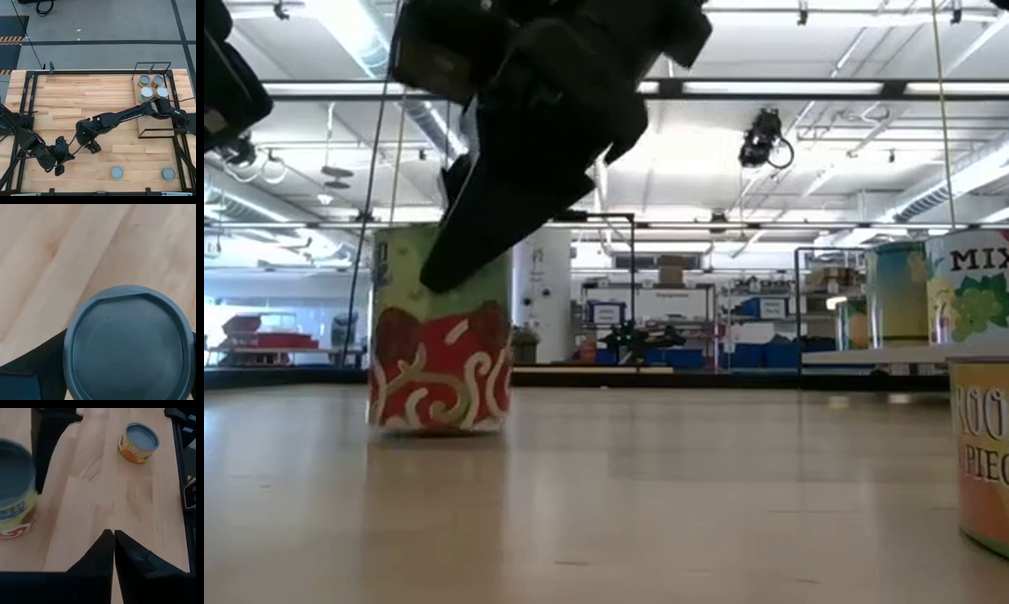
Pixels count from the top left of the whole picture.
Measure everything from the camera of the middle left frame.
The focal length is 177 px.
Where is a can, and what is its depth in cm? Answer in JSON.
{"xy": [128, 351], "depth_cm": 8.6}
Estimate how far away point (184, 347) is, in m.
0.084
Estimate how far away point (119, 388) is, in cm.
8.3
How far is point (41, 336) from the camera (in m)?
0.167
